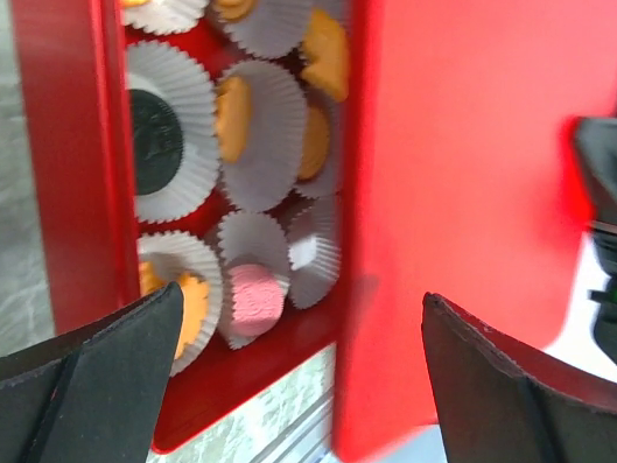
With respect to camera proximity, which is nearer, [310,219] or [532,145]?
[532,145]

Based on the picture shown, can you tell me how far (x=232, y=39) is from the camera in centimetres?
22.1

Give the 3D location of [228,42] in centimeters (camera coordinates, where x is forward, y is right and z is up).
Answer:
(23.8, -4.1, 9.7)

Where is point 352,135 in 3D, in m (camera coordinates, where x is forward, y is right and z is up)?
(0.142, 0.014, 0.030)

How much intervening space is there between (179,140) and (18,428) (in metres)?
0.163

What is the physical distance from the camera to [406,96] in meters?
0.144

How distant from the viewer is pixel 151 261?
8.57 inches

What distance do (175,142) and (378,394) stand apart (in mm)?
142

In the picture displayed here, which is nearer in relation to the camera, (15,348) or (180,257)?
(15,348)

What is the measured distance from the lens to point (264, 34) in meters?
0.235

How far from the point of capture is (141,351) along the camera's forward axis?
11.6 centimetres

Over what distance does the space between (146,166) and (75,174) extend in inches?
1.90

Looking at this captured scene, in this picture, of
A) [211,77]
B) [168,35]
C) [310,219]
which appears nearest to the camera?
[168,35]

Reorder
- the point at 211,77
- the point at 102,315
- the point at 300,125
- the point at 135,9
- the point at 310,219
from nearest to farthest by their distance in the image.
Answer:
the point at 102,315
the point at 135,9
the point at 211,77
the point at 300,125
the point at 310,219

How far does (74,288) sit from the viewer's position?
0.584ft

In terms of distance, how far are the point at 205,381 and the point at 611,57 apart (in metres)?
0.267

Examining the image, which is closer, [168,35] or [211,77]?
[168,35]

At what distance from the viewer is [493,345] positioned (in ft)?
0.314

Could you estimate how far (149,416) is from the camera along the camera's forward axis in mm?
123

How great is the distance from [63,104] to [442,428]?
0.508ft

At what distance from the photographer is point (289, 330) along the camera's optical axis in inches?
11.59

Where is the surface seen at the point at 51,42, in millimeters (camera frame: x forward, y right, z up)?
(152, -84, 62)

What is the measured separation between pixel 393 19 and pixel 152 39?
0.121 meters
